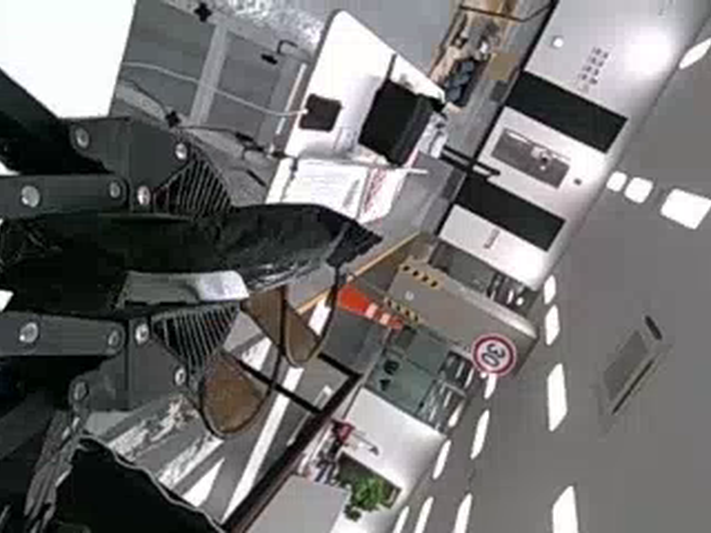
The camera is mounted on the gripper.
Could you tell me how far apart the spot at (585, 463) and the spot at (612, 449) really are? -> About 41 cm.
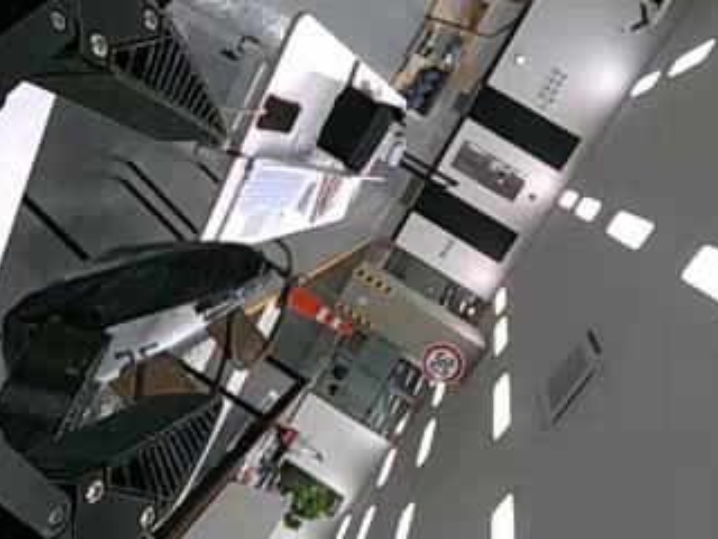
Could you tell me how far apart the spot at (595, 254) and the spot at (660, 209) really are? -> About 109 cm.
